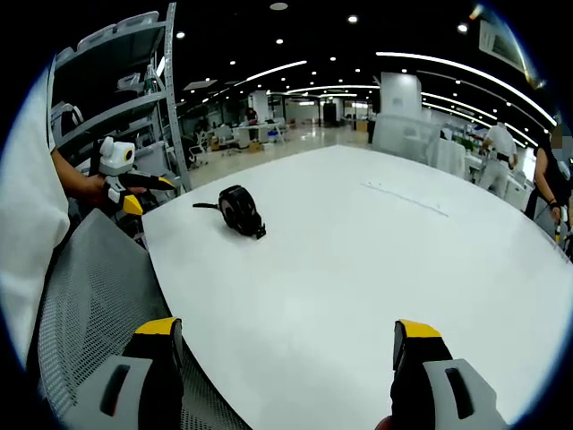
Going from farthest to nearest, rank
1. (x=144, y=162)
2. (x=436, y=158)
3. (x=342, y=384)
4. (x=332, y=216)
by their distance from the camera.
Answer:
(x=144, y=162) > (x=436, y=158) > (x=332, y=216) > (x=342, y=384)

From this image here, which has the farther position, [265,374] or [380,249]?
[380,249]

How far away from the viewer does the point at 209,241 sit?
13.16 inches

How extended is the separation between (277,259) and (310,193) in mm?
233

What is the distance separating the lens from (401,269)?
0.796ft

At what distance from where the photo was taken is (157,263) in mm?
302

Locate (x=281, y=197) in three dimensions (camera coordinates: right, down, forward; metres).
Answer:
(-0.018, -0.072, 0.462)

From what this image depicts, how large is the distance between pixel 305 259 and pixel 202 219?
28.0cm

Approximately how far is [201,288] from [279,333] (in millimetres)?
132

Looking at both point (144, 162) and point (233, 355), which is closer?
point (233, 355)

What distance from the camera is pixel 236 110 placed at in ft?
17.51

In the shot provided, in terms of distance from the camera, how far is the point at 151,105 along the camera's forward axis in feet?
2.90

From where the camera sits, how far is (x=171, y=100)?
2.454 ft

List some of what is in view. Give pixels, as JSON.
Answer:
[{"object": "metal shelving rack", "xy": [115, 80]}]

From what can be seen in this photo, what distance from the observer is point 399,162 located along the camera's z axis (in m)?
0.66

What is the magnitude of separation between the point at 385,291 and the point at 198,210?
0.47m

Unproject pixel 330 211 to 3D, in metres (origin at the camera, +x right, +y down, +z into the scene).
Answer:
(0.086, -0.031, 0.382)

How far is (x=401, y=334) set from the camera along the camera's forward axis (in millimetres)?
81
